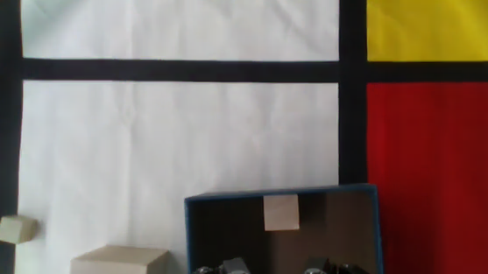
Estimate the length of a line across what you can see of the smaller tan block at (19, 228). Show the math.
True span ≈ 2.3 cm
Edges: (19, 215), (19, 242)
Span in pixels = 242 − 215 = 27 px
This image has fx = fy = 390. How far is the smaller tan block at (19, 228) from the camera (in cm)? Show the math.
Distance = focal length × true span ÷ span in pixels = 390 × 2.3 ÷ 27 = 33.2 cm
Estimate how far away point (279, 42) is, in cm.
35.7
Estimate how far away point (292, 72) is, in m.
0.356
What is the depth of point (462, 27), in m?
0.360
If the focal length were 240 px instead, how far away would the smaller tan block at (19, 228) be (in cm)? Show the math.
Distance = focal length × true span ÷ span in pixels = 240 × 2.3 ÷ 27 = 20.4 cm
